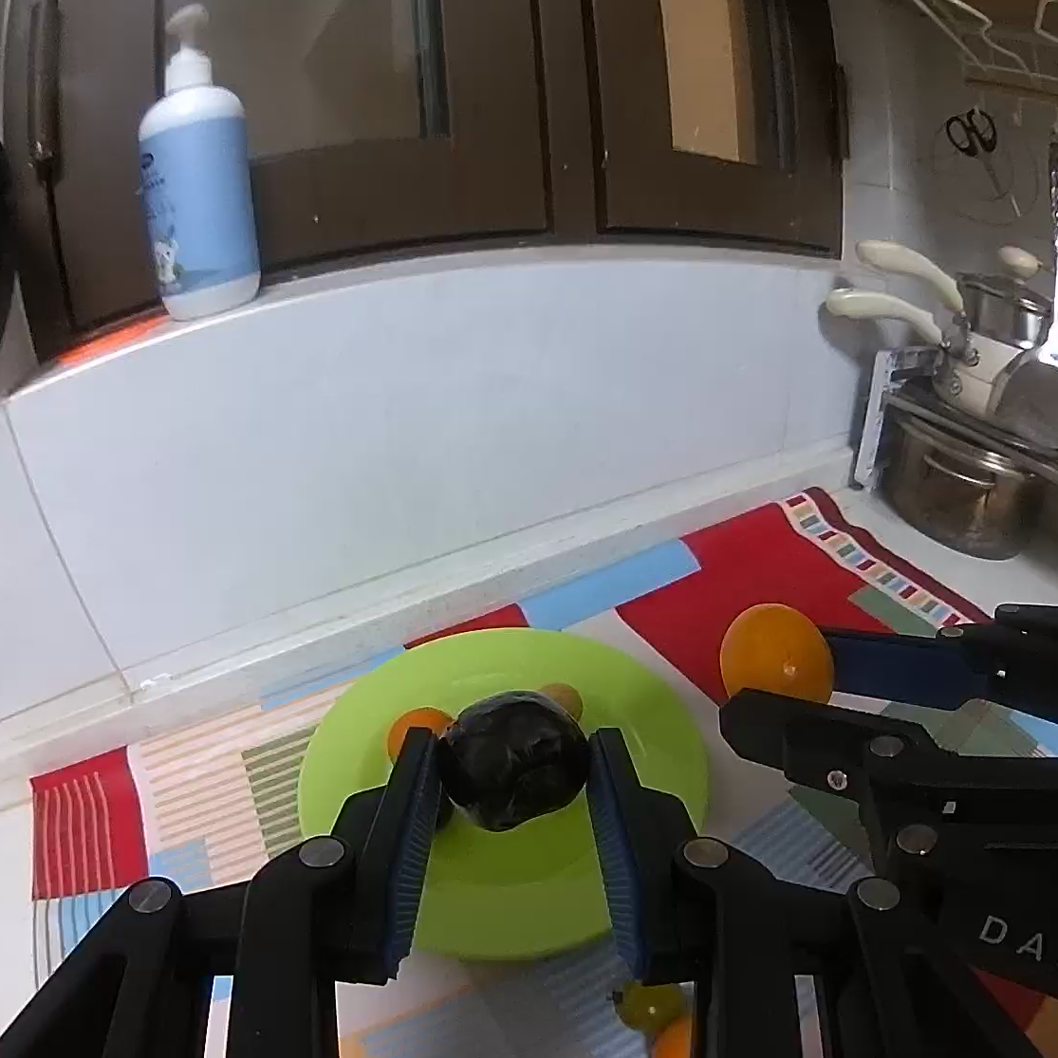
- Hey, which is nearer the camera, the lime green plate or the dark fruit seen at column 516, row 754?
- The dark fruit, it seems.
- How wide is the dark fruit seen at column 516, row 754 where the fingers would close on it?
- I'd put it at 2.9 cm.
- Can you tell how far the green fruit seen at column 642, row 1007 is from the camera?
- Roughly 18.8 cm from the viewpoint.
